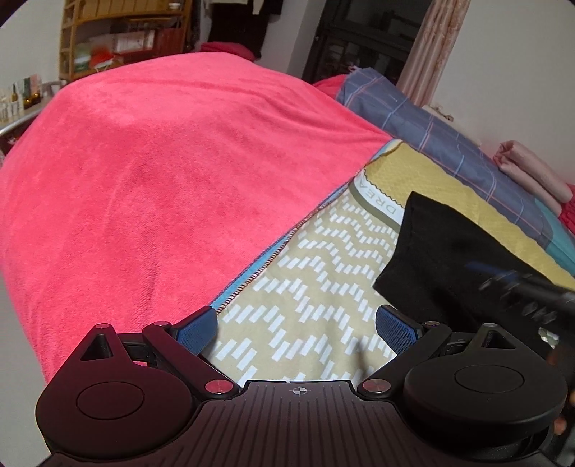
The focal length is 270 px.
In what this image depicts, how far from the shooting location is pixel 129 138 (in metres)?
0.20

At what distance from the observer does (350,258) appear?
0.26 meters

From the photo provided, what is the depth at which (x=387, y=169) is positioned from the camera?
44.8cm

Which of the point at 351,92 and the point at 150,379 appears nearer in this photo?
the point at 150,379

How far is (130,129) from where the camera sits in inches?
8.02

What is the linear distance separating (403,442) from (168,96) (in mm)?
354

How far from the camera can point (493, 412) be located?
3.8 cm

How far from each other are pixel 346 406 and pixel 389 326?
0.261 feet

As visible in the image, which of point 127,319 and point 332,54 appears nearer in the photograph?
point 127,319

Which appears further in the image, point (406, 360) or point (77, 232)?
point (77, 232)

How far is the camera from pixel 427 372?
0.198 ft

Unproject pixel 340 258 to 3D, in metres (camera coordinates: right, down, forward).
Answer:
(0.041, 0.014, 0.256)

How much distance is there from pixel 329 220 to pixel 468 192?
406mm

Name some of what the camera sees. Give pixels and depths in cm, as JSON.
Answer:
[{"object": "bed", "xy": [306, 287], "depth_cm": 21.2}]

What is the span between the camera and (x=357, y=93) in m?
0.95

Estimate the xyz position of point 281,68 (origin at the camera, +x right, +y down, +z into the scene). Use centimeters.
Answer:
(-11.9, -128.5, 165.8)

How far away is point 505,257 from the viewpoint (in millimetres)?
369

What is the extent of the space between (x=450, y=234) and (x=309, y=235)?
23.2cm
